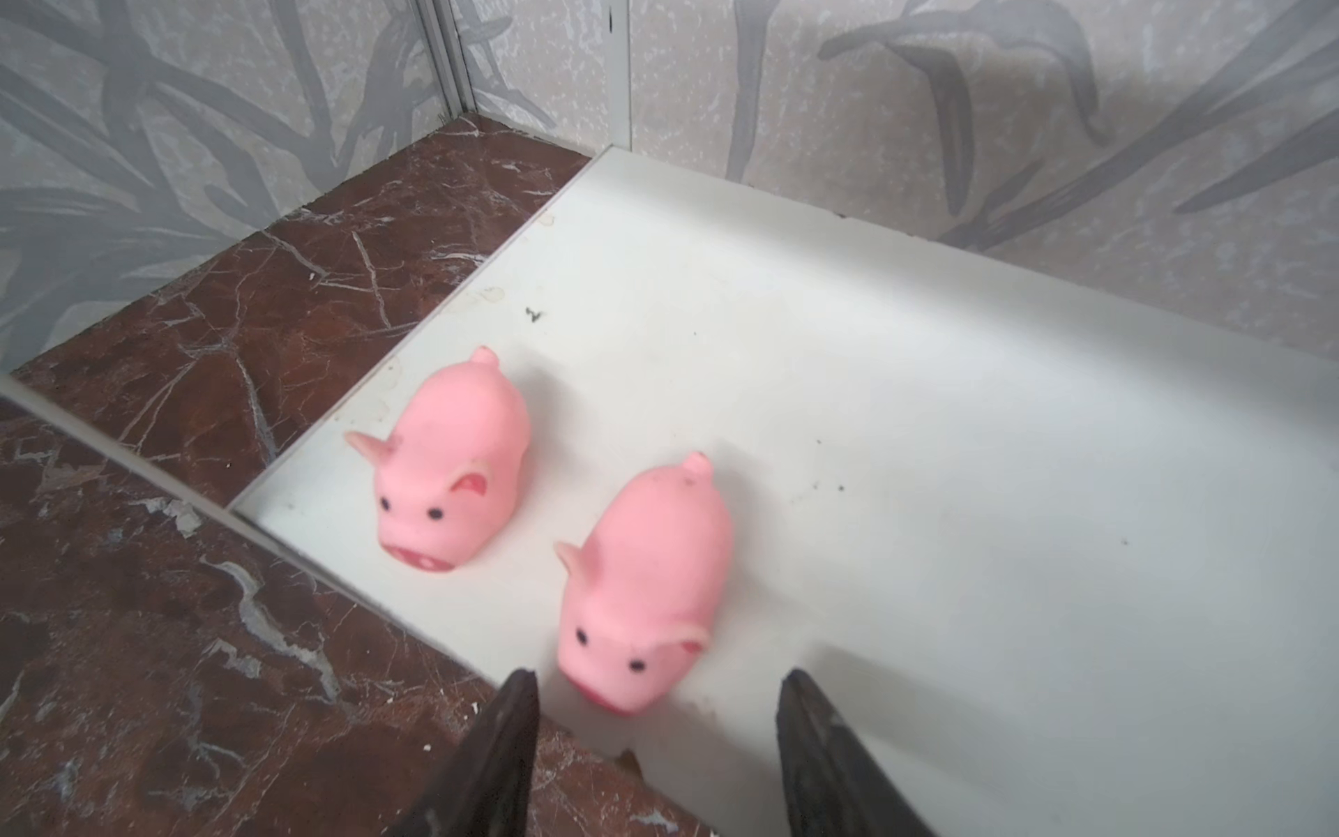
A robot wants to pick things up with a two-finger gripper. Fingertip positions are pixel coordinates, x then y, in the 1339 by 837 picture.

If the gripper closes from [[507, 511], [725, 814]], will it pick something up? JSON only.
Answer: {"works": false, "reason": "blocked"}

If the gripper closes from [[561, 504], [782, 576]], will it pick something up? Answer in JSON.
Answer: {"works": true}

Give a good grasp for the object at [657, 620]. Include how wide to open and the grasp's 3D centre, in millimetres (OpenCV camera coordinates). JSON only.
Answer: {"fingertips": [[575, 504], [750, 701]], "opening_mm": 56, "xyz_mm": [0, 36, 105]}

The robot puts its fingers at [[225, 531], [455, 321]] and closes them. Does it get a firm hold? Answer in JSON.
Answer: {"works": false, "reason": "misses"}

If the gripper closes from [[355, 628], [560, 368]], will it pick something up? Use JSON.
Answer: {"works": true}

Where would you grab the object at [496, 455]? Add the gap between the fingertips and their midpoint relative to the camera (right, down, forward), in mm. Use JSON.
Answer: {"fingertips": [[403, 602], [513, 372]], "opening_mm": 63, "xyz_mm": [-48, 12, 121]}

